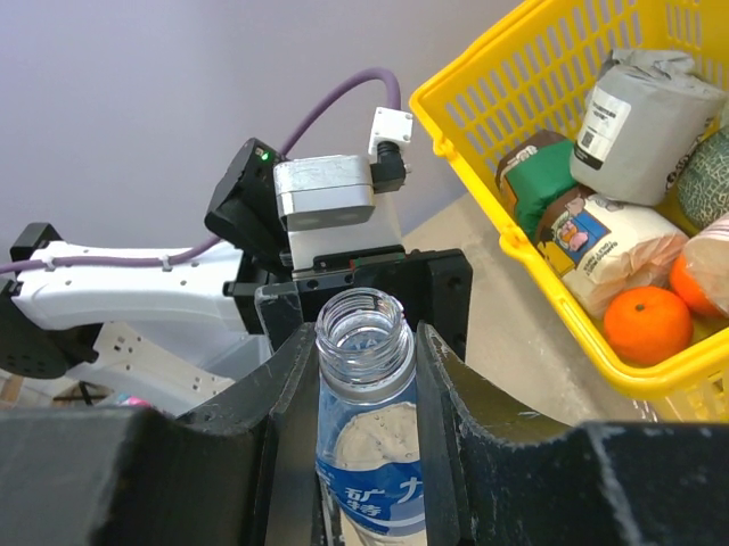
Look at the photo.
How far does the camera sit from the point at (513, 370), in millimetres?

542

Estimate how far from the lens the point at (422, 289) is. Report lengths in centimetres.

23.3

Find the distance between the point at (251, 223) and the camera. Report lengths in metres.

0.280

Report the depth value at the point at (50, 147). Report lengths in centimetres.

59.5

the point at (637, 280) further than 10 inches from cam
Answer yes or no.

Yes

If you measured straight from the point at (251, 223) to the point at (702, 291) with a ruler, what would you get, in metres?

0.367

